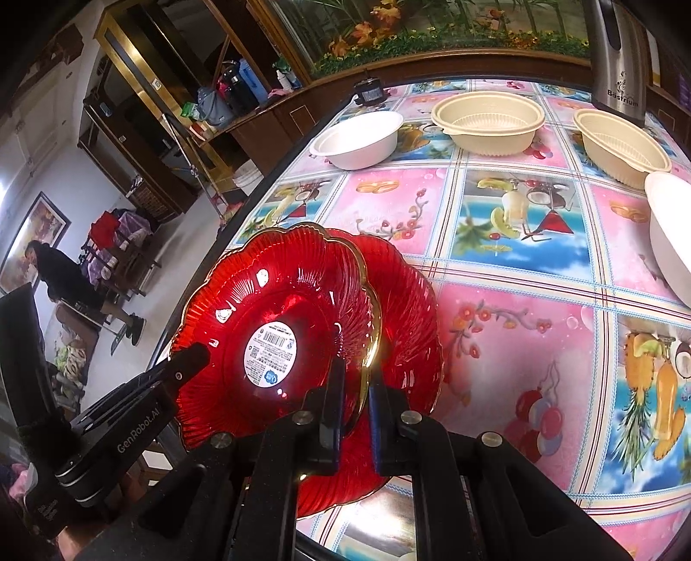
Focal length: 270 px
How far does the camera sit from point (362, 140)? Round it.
34 centimetres
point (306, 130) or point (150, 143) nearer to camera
point (306, 130)
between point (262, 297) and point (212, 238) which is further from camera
point (212, 238)
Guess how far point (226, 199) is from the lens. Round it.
209 centimetres
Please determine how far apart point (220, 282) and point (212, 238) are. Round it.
232 centimetres
